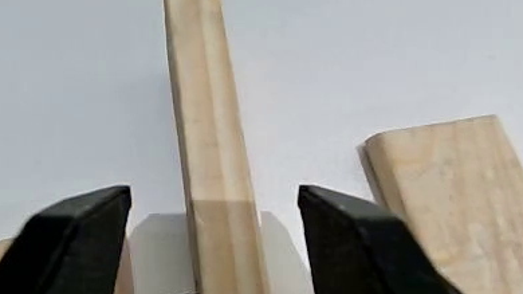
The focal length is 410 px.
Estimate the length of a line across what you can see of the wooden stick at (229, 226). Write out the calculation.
True size: about 1.6 cm
Opposite edges: (192, 232), (256, 222)
Size in pixels = sqrt((256 - 192)^2 + (232 - 222)^2) = 65 px
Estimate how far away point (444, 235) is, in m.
0.122
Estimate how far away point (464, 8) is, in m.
0.160
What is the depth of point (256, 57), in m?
0.169
